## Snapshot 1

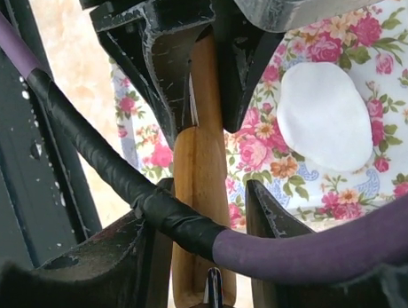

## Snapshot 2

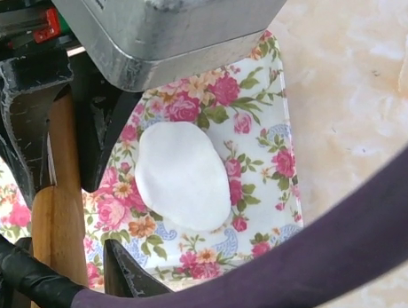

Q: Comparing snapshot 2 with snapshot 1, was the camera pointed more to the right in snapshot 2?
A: yes
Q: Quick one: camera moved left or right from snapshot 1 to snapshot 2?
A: right
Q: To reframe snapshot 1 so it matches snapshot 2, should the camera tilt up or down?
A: up
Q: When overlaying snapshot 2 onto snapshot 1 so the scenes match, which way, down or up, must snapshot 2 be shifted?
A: up
